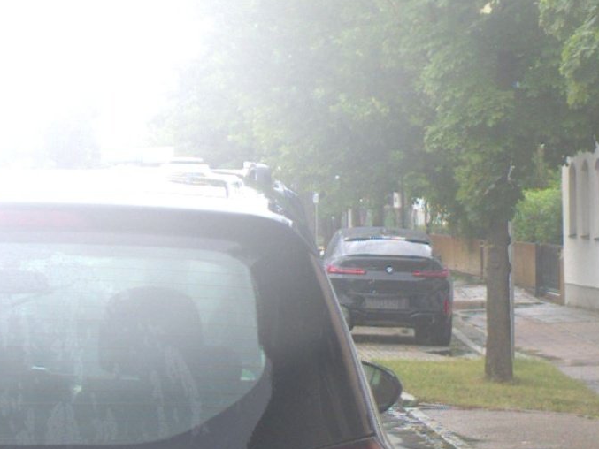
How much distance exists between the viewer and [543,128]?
1115 inches

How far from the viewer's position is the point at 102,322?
17.2 ft

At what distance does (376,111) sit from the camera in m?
53.2

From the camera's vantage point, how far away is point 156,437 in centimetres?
513

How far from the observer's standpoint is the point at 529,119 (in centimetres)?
2785
